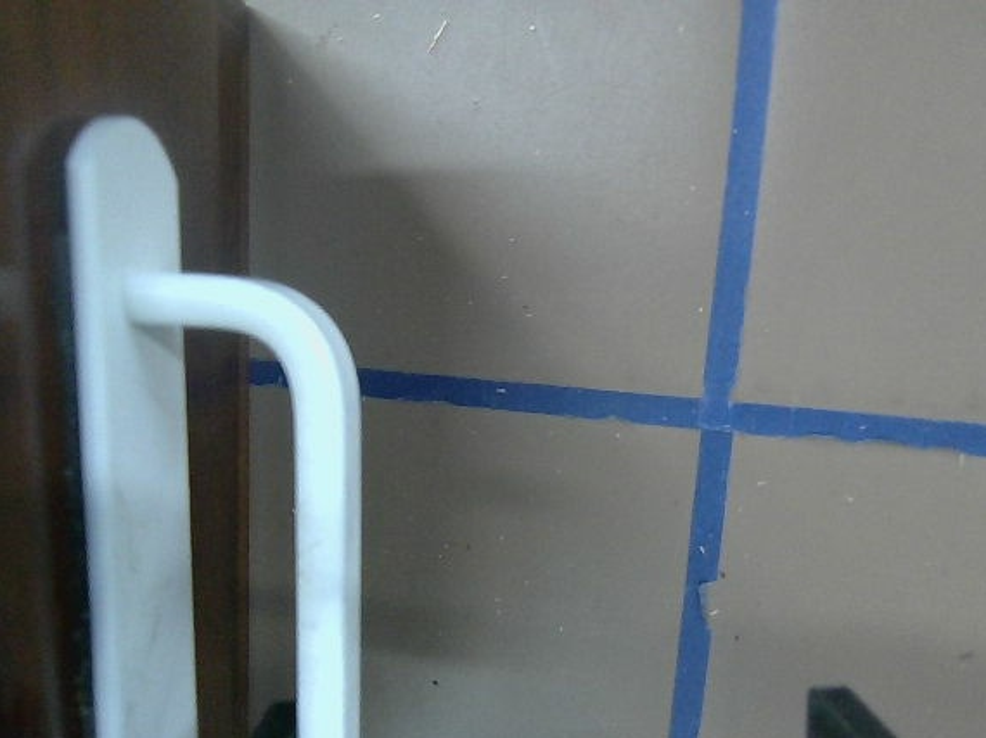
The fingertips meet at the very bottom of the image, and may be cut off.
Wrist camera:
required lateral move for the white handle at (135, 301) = Left
